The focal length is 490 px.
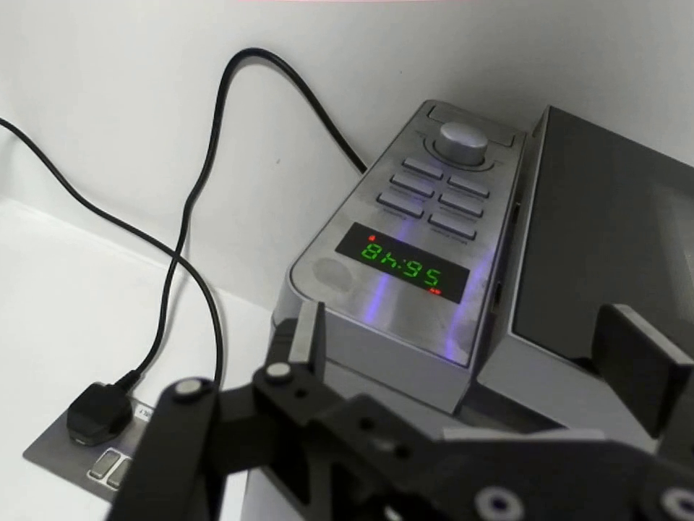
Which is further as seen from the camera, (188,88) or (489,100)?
(188,88)

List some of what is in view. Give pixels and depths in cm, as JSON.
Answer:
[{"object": "microwave", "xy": [339, 278], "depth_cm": 19.4}, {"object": "door", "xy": [599, 239], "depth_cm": 22.4}]

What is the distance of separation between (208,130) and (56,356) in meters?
0.28

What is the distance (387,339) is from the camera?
0.18m

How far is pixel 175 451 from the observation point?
0.09m

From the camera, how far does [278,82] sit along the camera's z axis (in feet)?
1.38

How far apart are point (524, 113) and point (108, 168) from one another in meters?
0.44

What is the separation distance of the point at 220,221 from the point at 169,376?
0.17m

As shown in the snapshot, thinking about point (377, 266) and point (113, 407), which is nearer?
point (377, 266)

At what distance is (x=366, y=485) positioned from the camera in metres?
0.08

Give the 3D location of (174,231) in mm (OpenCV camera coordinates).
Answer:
(-197, -34, 572)

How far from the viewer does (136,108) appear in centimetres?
49.3

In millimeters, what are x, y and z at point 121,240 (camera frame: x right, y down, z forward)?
(-278, -25, 618)

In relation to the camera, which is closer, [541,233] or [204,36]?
[541,233]

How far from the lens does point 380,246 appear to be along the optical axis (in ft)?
0.71

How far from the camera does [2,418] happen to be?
0.46 metres

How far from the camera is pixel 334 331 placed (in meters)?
0.18

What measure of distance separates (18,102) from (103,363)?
0.30m
